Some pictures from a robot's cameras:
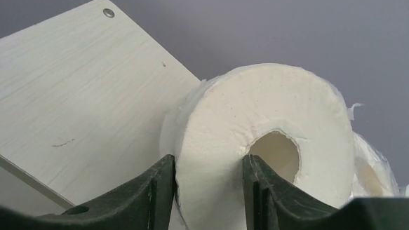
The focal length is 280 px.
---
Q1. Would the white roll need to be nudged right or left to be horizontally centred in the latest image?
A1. left

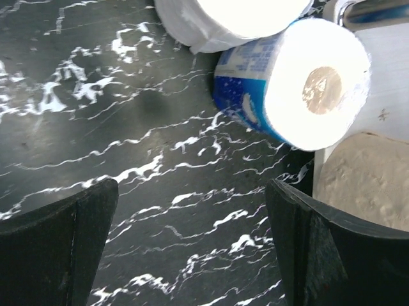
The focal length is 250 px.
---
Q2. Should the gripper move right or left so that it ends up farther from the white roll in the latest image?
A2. left

